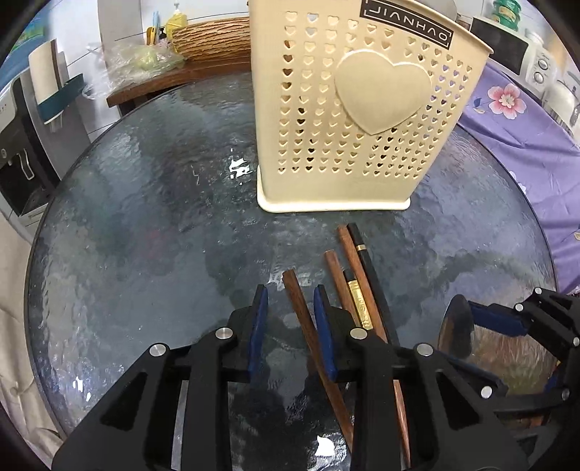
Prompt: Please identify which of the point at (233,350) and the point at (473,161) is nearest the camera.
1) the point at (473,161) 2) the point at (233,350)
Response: 2

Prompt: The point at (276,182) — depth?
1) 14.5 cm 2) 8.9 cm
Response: 1

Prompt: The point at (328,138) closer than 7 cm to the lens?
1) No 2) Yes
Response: 1

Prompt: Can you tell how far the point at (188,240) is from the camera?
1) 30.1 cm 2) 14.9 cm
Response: 2

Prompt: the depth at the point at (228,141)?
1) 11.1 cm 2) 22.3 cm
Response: 2

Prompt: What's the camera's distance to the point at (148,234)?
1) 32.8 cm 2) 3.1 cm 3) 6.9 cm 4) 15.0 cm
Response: 4

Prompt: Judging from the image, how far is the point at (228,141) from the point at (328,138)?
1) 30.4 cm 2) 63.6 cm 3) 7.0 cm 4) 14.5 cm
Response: 4

